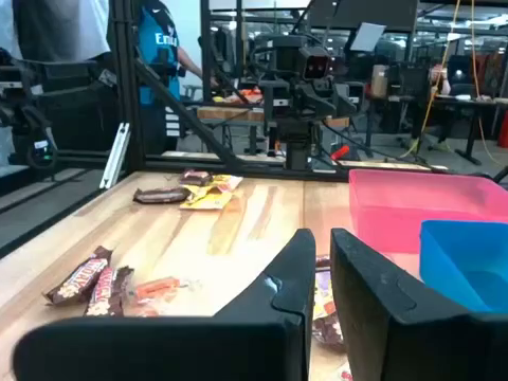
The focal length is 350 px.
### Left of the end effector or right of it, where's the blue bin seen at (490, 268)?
right

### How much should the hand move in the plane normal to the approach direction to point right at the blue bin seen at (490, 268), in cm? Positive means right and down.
23.9, 19.7

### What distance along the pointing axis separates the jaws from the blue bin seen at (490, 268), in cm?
28.5

